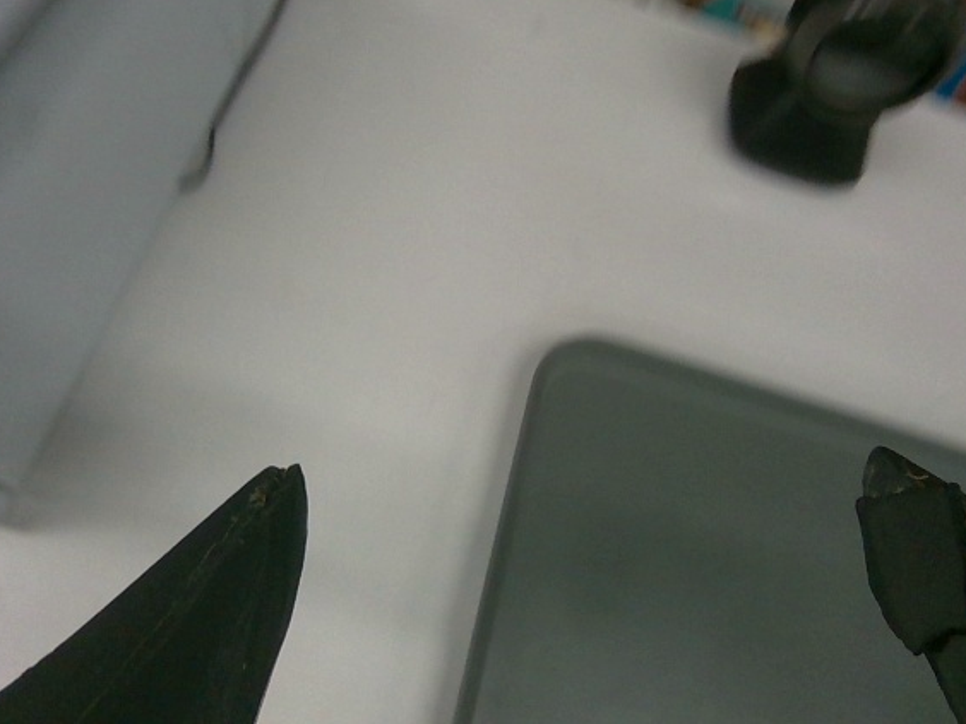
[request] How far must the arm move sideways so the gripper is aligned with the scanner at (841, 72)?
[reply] 17.6 centimeters right, roughly.
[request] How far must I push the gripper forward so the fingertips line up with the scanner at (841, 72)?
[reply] Around 32.4 centimeters to go.
